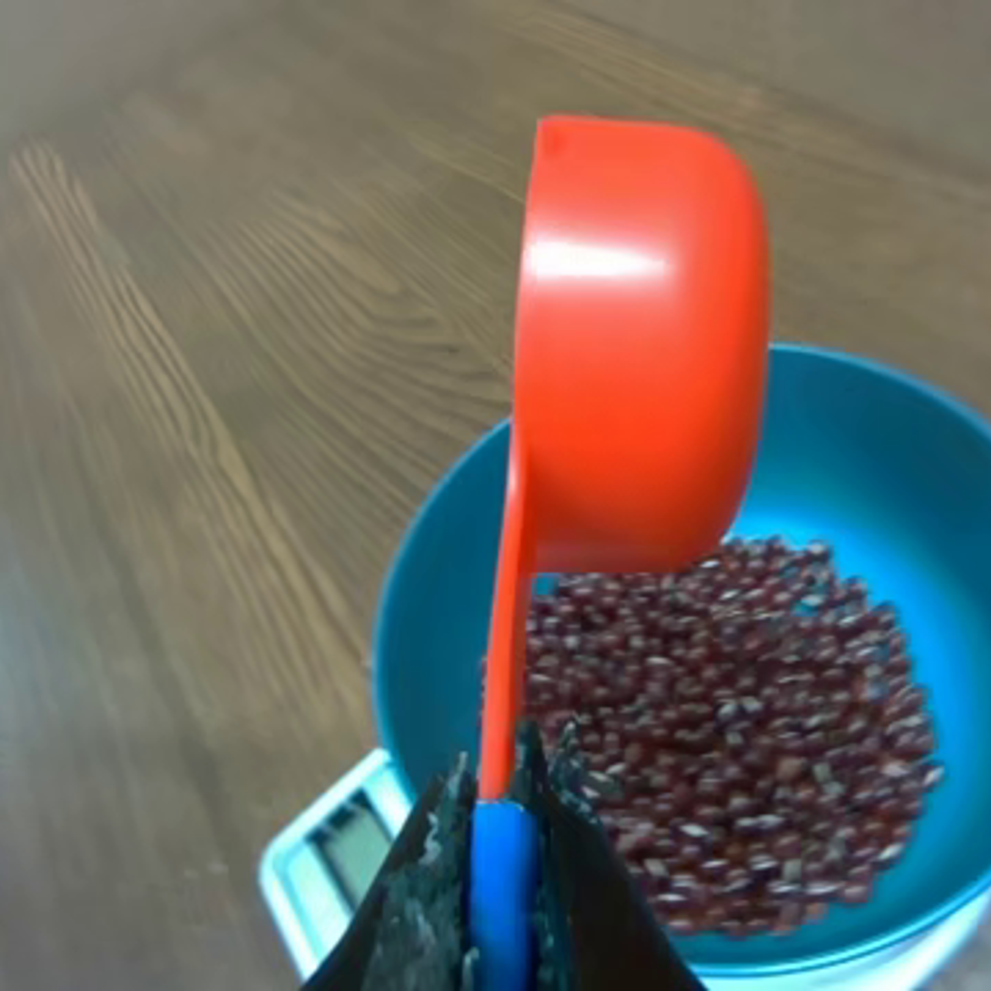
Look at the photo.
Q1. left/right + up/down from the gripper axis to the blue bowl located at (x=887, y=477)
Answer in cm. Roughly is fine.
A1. right: 10 centimetres, down: 3 centimetres

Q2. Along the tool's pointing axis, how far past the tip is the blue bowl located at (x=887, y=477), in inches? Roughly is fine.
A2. 6 inches

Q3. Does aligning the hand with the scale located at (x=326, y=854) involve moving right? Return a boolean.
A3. false

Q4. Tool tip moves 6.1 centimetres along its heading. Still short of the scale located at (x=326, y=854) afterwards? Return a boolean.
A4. true

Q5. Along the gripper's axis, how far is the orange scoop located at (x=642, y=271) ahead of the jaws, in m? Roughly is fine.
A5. 0.03 metres

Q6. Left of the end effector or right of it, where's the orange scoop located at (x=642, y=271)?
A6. right

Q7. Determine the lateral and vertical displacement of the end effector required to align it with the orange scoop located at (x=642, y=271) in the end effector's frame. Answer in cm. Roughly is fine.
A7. right: 1 centimetre and up: 5 centimetres

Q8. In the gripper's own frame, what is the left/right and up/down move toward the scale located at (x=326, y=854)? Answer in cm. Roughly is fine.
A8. left: 7 centimetres, down: 16 centimetres

